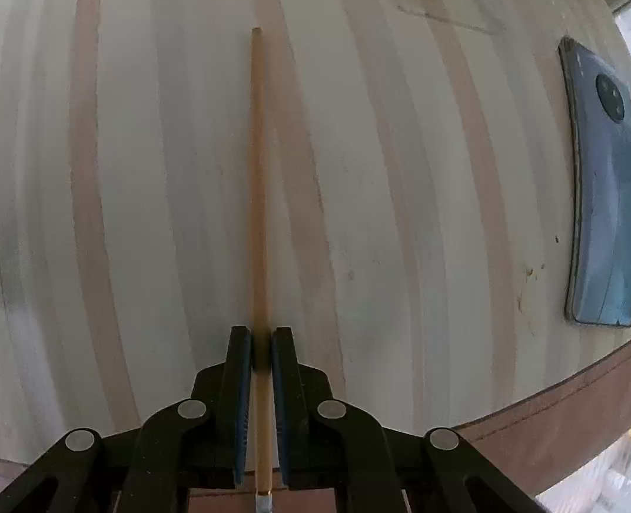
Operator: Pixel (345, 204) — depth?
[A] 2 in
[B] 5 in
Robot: [B] 5 in
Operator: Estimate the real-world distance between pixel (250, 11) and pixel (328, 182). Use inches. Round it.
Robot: 3 in
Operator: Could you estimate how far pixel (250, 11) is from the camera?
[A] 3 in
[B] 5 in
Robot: [B] 5 in
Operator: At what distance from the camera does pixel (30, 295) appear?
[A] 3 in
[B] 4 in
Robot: [B] 4 in
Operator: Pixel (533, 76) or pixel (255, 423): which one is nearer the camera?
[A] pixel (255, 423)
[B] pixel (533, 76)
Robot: [A] pixel (255, 423)
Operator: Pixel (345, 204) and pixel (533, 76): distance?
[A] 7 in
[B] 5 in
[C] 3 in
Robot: [B] 5 in
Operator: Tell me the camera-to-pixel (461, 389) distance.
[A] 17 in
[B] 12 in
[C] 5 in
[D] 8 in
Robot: [C] 5 in
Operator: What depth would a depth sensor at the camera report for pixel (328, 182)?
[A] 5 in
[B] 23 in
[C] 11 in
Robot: [A] 5 in
